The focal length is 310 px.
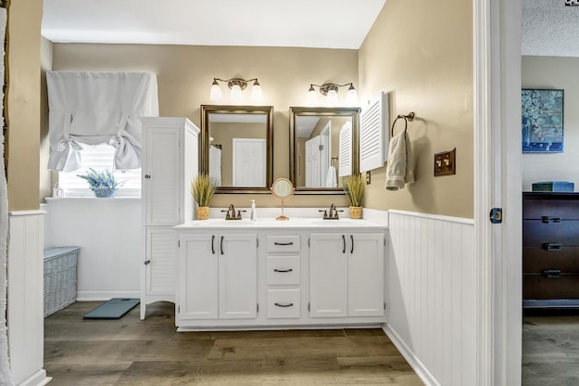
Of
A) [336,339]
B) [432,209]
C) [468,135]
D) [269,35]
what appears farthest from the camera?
[269,35]

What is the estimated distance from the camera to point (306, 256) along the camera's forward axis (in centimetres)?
240

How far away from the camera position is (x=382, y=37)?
254cm

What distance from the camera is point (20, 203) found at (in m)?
1.61

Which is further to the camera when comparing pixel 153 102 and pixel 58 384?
pixel 153 102

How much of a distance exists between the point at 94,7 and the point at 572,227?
4388 mm

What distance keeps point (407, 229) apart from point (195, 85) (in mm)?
2425

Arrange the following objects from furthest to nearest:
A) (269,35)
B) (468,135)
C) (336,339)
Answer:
(269,35) → (336,339) → (468,135)

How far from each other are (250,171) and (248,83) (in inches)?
34.8

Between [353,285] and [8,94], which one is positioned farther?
[353,285]

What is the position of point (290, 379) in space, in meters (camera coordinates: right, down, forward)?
(0.00, 1.08, 1.80)

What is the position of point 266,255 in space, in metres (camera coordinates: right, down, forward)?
(-0.18, 0.48, 2.39)

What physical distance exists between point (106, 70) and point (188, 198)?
5.37ft

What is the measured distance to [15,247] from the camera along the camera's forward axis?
156 cm

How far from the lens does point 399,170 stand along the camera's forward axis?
187 cm

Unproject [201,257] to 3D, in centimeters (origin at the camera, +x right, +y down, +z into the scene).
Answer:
(-67, 49, 235)

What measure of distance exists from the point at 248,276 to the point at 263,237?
316 millimetres

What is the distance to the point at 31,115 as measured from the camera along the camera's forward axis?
170 cm

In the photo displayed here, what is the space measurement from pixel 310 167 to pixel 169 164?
133cm

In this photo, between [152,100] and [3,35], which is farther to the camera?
[152,100]

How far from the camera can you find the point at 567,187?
2.74 meters

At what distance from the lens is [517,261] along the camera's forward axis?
1271 mm

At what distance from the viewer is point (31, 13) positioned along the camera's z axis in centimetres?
168
